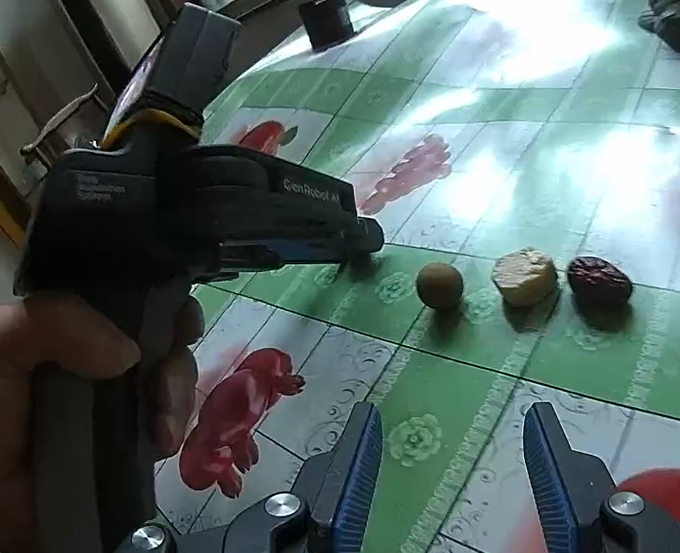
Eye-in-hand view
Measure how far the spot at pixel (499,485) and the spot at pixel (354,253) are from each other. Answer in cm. My estimate is 16.3 cm.
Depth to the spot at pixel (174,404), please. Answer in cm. Maybe 14.9 cm.
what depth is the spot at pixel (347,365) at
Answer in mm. Looks like 219 mm.
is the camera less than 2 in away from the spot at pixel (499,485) Nope
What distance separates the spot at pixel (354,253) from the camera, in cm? 27.4 cm, roughly.
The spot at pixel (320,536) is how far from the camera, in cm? Roughly 7.3 cm from the viewpoint.
